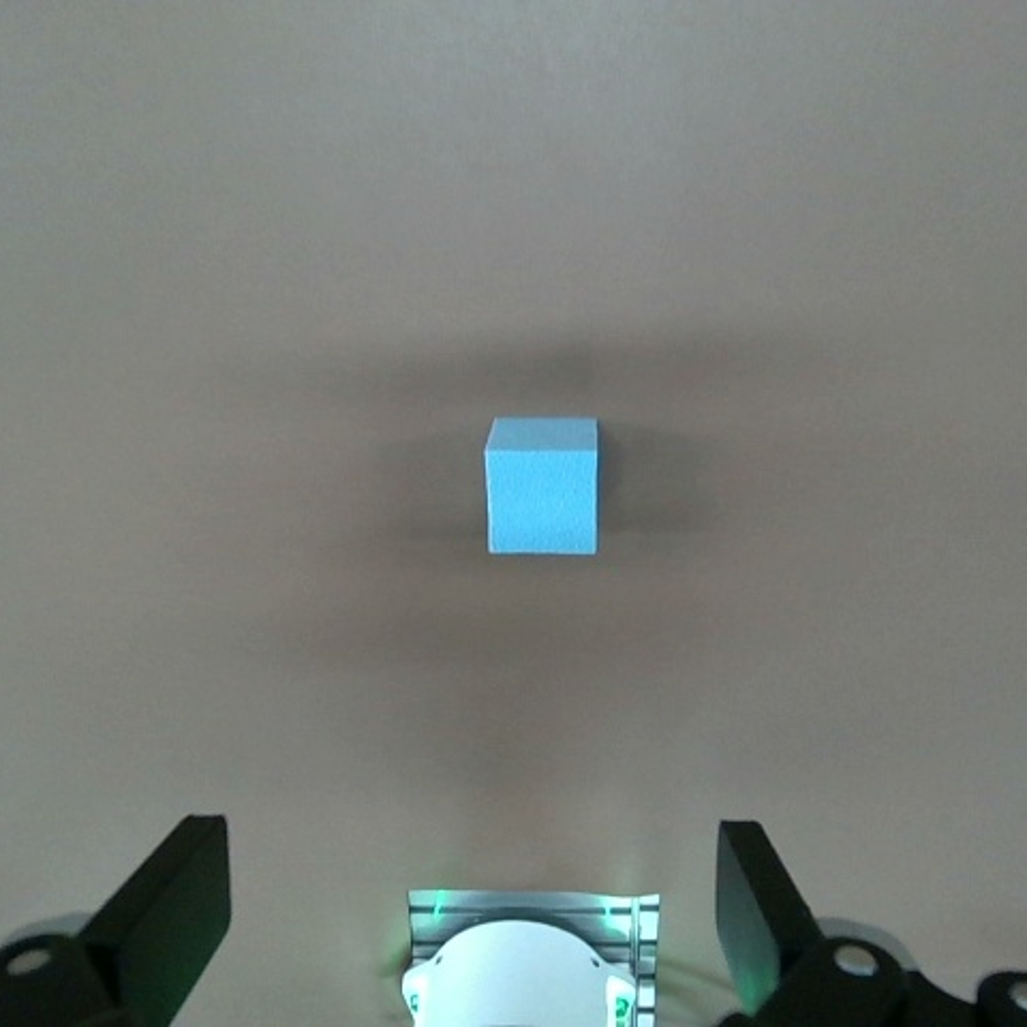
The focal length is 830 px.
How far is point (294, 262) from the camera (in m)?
0.458
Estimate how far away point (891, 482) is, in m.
0.498
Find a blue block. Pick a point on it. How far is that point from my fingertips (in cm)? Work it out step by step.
Where the fingertips would meet: pixel (476, 836), depth ≈ 16.4 cm
Blue block: pixel (538, 458), depth ≈ 43.8 cm
Forward = object depth − fingertip depth = 43.8 − 16.4 = 27.4 cm
Right of the fingertips ≈ 1.5 cm
Down from the fingertips ≈ -9.6 cm
Distance = √(forward² + right² + down²) = √(27.4² + 1.5² + (-9.6)²) = 29.1 cm
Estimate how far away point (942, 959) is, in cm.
66.2
